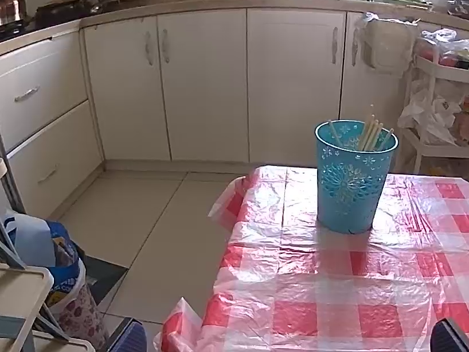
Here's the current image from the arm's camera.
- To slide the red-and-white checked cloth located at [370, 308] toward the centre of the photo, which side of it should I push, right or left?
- Right
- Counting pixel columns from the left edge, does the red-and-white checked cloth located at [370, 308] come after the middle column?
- Yes
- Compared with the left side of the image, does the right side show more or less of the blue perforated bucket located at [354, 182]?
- More
